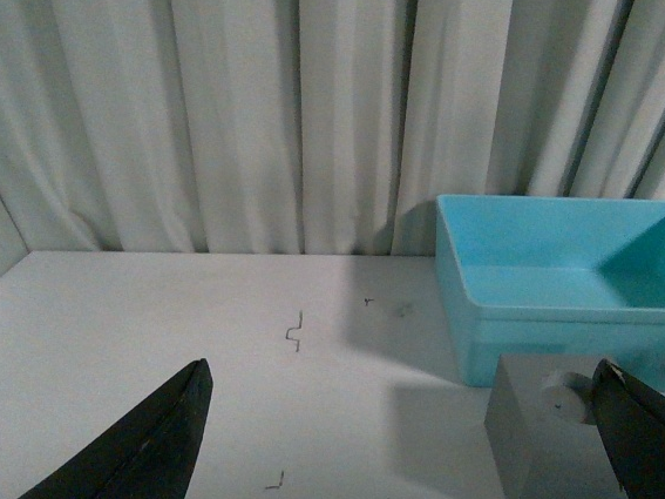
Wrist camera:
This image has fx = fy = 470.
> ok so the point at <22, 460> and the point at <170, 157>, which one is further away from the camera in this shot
That would be the point at <170, 157>.
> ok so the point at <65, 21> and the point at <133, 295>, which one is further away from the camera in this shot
That would be the point at <133, 295>.
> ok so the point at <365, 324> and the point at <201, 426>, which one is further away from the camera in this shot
That would be the point at <365, 324>.
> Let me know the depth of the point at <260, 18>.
Roughly 49.7 cm.
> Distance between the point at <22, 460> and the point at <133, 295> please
approx 23.0 cm
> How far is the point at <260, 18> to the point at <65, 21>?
The distance is about 19.9 cm.
